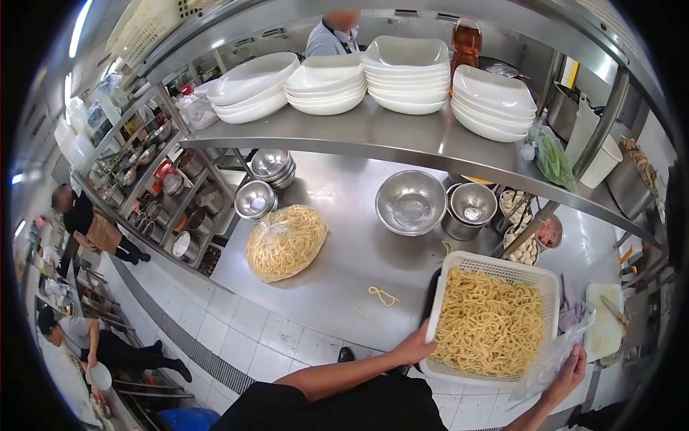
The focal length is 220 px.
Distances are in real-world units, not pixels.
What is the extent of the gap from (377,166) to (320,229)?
0.399 metres

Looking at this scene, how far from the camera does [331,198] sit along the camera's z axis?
88.8cm

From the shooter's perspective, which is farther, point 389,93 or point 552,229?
point 552,229

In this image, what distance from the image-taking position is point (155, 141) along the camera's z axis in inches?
32.06

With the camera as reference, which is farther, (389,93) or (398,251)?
(398,251)

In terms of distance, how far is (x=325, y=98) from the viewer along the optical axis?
358mm

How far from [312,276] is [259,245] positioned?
207 millimetres

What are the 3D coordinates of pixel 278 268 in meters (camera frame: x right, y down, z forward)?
(-0.215, 0.162, 0.646)

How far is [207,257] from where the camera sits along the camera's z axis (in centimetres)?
157.7

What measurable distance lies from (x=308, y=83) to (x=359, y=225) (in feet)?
1.744

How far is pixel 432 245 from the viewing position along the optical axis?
2.361 ft

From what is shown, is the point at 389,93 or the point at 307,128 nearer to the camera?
the point at 389,93

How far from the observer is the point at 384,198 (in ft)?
2.443

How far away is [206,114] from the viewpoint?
0.456 metres

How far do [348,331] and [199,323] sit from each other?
1766 millimetres

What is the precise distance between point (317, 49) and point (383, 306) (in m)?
1.002

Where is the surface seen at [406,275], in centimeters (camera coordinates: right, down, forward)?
(18.6, 18.8, 66.2)

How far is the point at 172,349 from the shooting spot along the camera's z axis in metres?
1.270

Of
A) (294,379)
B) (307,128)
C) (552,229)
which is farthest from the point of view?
(552,229)

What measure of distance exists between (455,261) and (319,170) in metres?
0.708

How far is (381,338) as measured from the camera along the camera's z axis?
57.7cm

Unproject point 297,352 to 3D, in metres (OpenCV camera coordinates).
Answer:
(-0.356, 0.955, 1.293)

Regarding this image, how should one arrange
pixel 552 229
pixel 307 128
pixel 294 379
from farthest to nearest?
pixel 552 229 → pixel 307 128 → pixel 294 379
